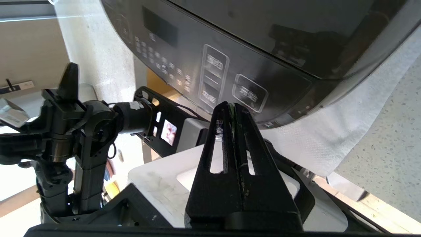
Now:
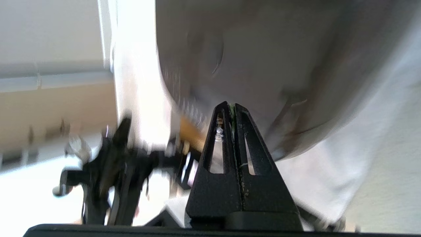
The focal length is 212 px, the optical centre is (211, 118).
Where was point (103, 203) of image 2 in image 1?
[61, 172]
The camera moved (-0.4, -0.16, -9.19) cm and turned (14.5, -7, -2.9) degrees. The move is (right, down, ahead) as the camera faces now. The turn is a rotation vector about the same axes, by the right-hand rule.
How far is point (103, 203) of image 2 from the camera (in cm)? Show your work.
Match in image 1: (61, 172)
Lens distortion: small
With the camera's turn undone = (61, 172) rotated by (-14.5, 7, 2.9) degrees = (81, 220)
Disparity in x = 81 - 103 = -22 px
Pixels from centre = 81 - 211 = -130 px
Depth = (focal length × move right - pixels from centre × move ahead) / disparity = (212 × (-0.4) - (-130) × (-9.19)) / (-22) = (-84.8 - 1194.7) / (-22) = -1279.5 / (-22) = 58.2 cm
